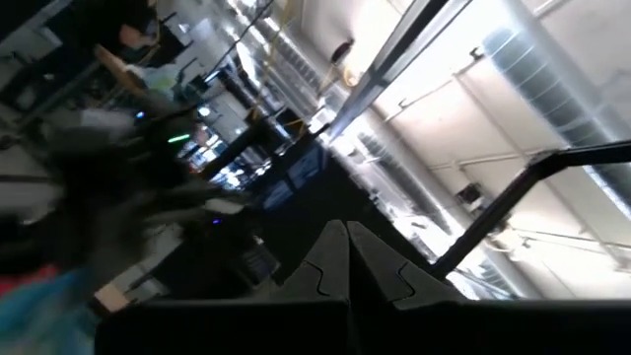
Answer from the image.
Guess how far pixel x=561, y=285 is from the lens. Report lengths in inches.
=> 122.4 inches or so.
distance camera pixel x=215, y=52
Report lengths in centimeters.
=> I'd estimate 344.0 centimeters.
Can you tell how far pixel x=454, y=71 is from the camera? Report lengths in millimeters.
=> It's 2331 millimeters away.
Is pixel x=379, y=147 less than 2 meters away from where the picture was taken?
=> No.
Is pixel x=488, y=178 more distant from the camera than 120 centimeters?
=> Yes.
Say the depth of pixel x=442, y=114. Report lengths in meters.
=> I'd say 2.723 meters.
